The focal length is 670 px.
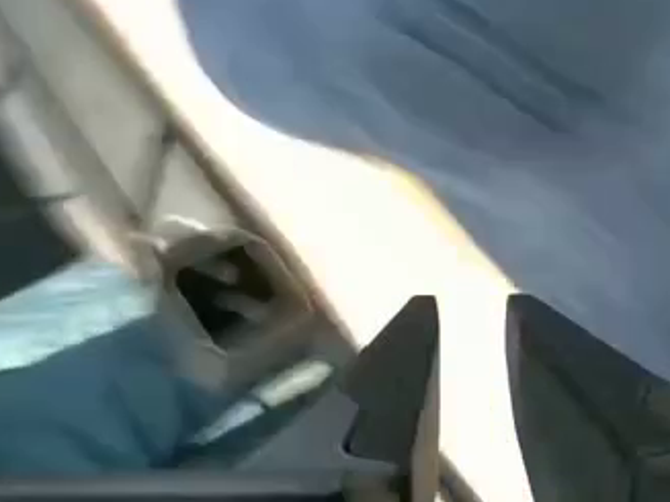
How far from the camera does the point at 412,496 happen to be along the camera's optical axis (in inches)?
2.61

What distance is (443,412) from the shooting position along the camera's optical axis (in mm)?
240

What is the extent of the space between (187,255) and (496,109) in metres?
0.142

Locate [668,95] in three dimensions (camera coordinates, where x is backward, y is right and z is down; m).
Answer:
(-0.145, 0.078, -0.036)

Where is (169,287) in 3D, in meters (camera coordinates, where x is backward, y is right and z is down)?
(-0.263, -0.061, 0.014)

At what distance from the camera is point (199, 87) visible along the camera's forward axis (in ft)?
0.924

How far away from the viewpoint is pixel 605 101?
15.7 cm

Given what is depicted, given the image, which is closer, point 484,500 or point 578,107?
point 578,107

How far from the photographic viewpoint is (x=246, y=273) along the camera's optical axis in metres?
0.275

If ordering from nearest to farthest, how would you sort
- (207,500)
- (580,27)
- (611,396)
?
(207,500) → (611,396) → (580,27)

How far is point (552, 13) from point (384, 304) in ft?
0.395

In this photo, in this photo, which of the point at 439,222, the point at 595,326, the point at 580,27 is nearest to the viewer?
the point at 580,27

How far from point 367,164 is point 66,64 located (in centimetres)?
21.2

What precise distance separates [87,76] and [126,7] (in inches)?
2.40

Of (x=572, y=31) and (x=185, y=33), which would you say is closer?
(x=572, y=31)

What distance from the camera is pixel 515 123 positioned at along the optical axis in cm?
17.9

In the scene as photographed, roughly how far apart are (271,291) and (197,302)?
0.029 meters

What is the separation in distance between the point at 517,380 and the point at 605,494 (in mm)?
31

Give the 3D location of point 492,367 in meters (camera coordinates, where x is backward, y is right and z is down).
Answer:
(-0.215, 0.052, 0.038)

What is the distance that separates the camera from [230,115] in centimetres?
27.3

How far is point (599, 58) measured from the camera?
15.5cm

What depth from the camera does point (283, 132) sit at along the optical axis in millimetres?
251

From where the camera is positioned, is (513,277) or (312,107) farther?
(312,107)
